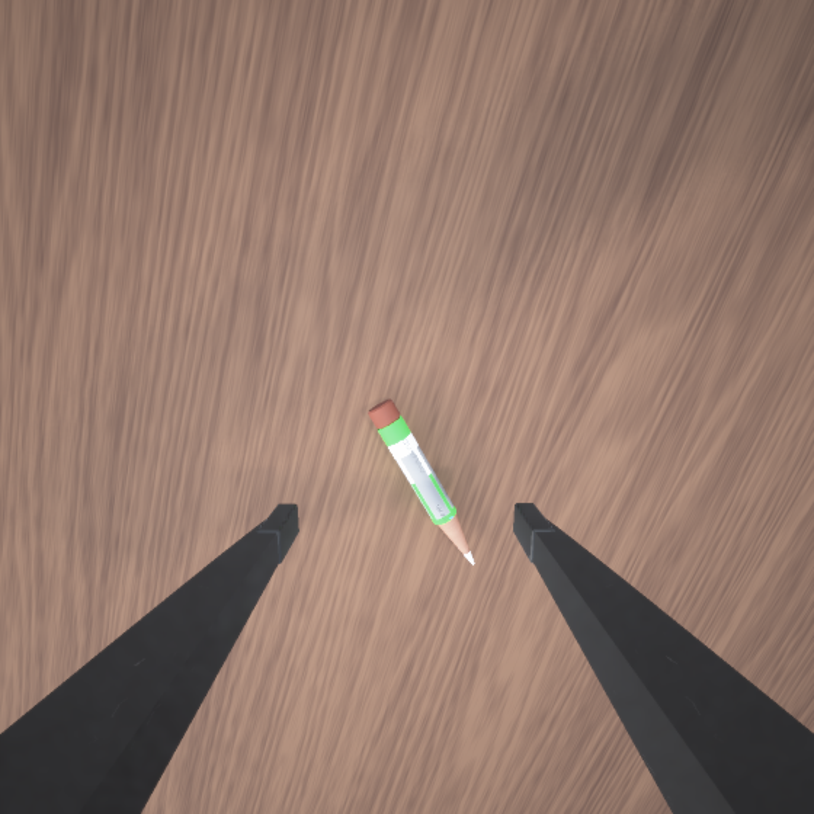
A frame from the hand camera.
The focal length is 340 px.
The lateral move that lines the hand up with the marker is 0.008 meters to the right.
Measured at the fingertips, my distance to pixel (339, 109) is 0.207 meters.
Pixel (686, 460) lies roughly 0.182 meters from the fingertips.
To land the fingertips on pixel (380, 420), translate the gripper 0.015 meters to the left, 0.036 meters up and 0.043 meters forward.
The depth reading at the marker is 0.197 meters.
